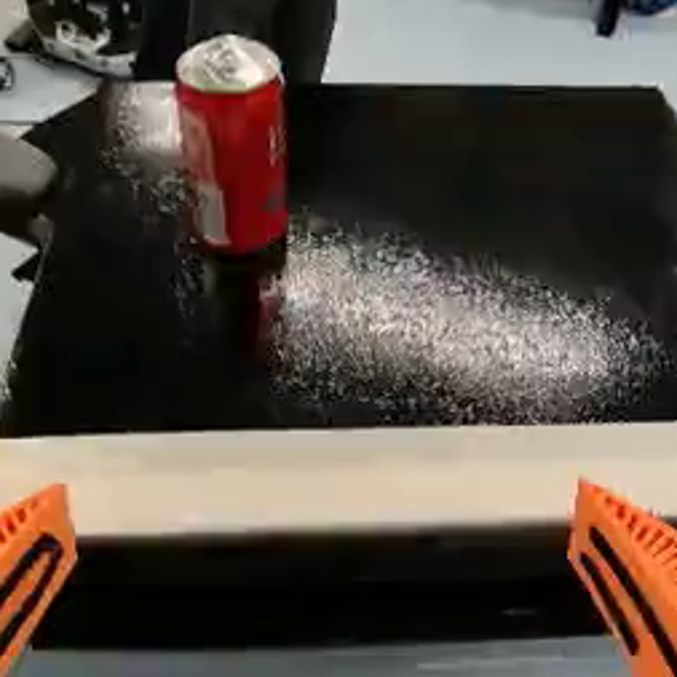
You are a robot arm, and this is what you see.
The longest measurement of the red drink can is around 0.12 m.
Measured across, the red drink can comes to 0.05 m.
